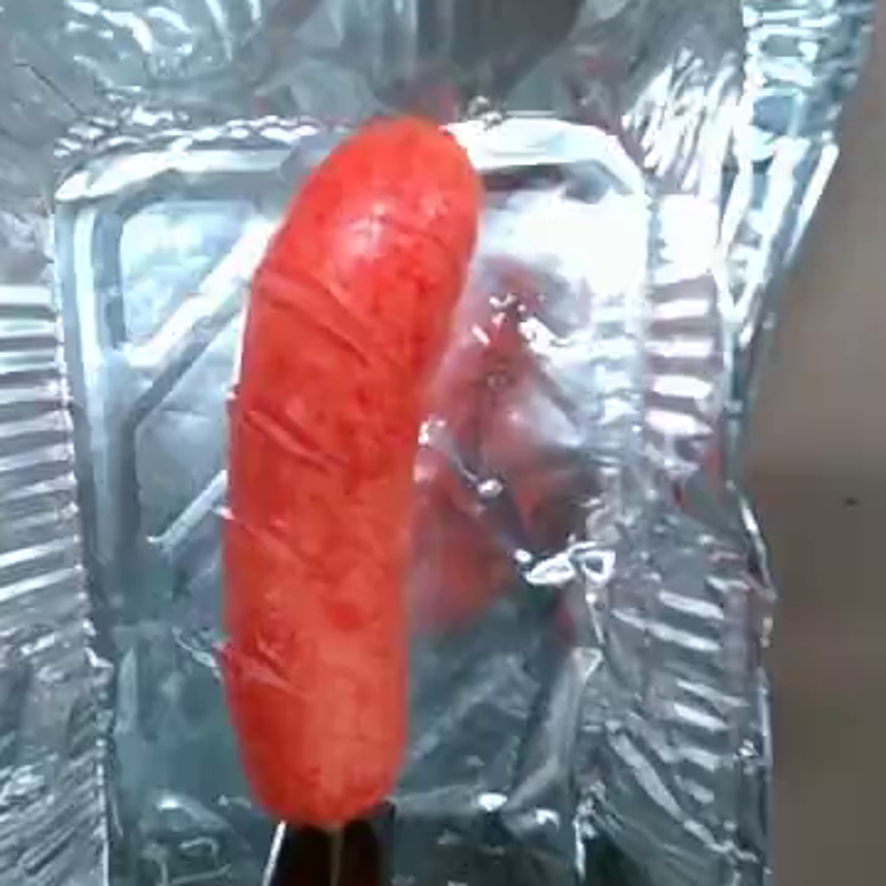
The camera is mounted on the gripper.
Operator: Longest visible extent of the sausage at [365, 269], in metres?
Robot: 0.093 metres.
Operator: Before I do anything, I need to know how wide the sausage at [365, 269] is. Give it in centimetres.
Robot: 2.3 centimetres.
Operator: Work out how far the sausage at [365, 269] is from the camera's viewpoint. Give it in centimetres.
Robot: 11.4 centimetres.
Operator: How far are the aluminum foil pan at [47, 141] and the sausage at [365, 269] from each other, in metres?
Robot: 0.082 metres.
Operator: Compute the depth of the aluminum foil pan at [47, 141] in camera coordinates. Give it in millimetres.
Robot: 162 millimetres.
